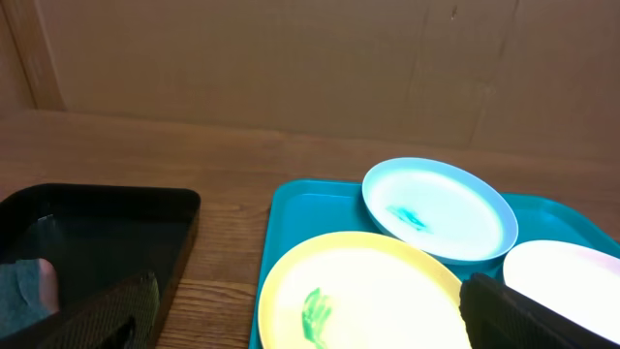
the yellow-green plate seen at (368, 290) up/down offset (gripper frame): Down by 16 cm.
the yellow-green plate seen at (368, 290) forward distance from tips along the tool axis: 15 cm.
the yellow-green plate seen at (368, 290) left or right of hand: Right.
